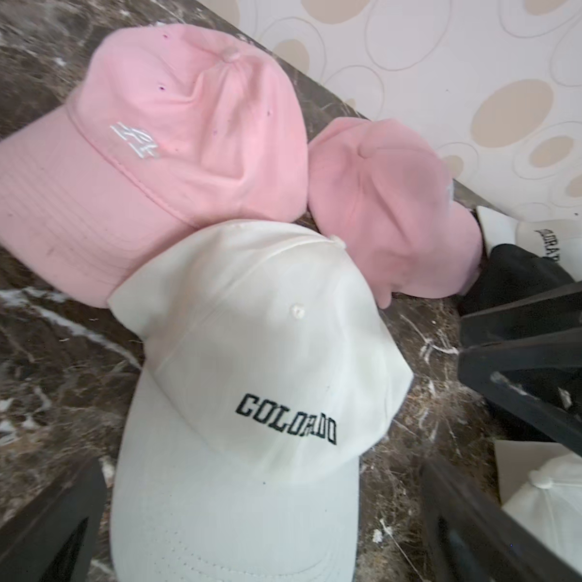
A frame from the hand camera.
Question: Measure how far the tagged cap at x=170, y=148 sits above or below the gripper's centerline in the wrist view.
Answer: 6.7 cm up

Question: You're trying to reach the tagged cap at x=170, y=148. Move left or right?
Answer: left

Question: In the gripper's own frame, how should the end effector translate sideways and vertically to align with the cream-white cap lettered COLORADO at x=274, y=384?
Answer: 0.8 cm right, 3.8 cm down

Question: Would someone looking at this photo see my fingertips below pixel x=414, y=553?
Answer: no

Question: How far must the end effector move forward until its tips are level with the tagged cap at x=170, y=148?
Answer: about 18.6 cm

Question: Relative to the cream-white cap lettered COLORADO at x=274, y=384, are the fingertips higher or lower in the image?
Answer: lower

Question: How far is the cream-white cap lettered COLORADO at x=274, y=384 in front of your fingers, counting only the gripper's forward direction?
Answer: about 7.7 cm

